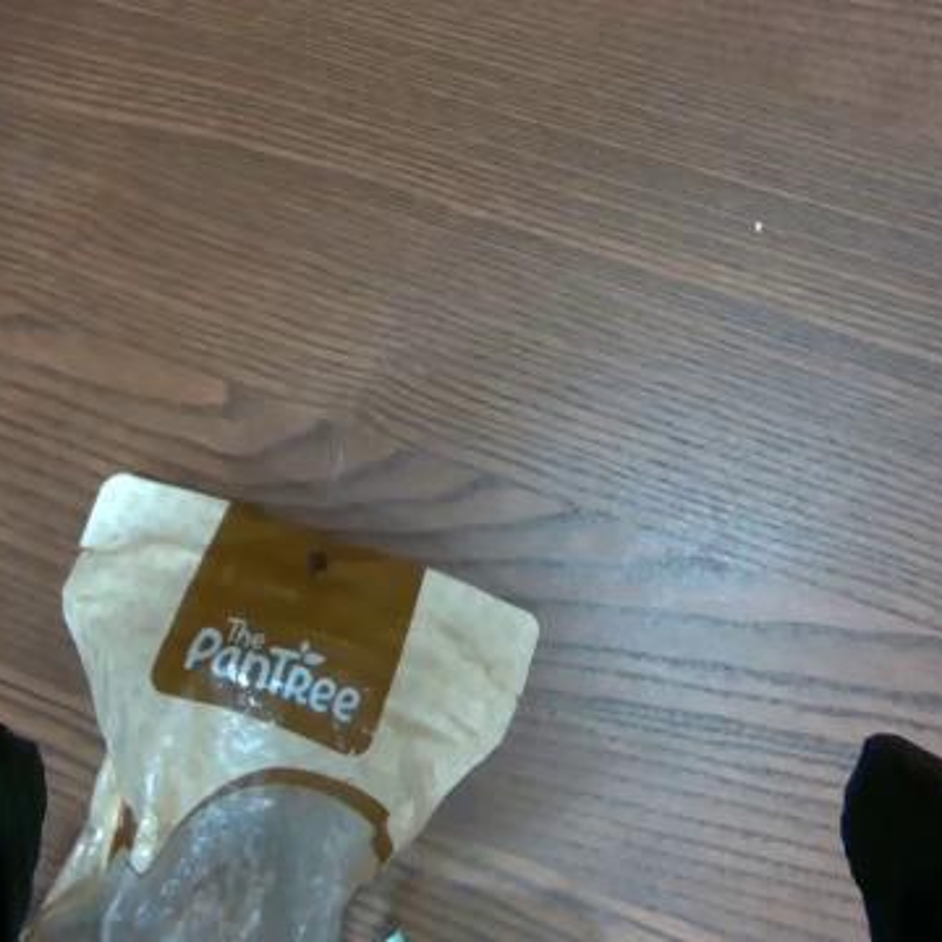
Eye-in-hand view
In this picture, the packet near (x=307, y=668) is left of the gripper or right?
Left.

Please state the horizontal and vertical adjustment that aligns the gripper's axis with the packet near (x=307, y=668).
Left 37 millimeters / down 91 millimeters.

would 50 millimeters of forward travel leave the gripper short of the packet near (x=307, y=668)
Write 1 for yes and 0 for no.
1

